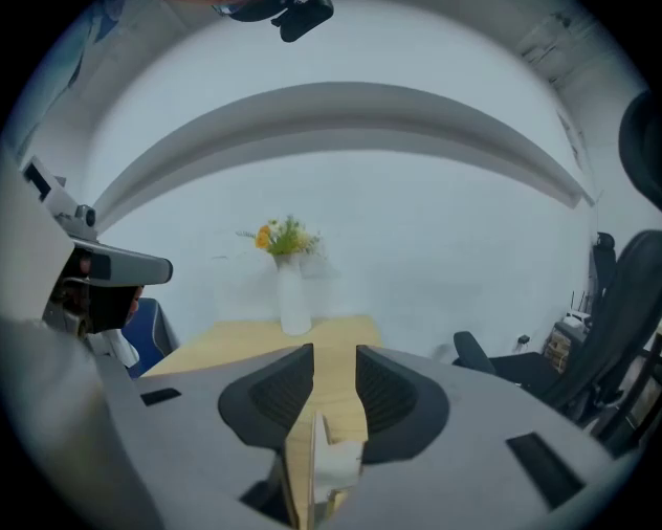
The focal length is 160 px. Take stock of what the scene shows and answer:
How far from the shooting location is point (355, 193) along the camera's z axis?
52.8 cm

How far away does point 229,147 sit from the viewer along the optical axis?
53.5 centimetres

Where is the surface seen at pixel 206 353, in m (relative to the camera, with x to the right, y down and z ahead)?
(-0.338, 0.241, 0.333)

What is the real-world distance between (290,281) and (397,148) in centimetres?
62.8

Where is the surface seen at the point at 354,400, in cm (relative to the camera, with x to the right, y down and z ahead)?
(4.0, 23.7, 22.4)

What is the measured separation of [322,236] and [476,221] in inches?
25.16

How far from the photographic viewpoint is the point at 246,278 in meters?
0.578

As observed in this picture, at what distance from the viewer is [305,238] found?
429 mm

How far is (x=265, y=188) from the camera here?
0.545 m

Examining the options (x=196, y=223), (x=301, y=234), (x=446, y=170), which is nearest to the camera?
(x=301, y=234)

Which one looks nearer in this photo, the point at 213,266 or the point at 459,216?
the point at 459,216

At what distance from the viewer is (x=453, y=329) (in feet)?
1.778

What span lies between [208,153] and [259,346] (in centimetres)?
85.3

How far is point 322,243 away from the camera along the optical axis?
1.800 ft

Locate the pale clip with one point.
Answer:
[334, 463]

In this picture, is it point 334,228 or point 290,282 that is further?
point 334,228

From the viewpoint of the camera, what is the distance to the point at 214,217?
568mm

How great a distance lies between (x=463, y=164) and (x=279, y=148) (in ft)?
2.546
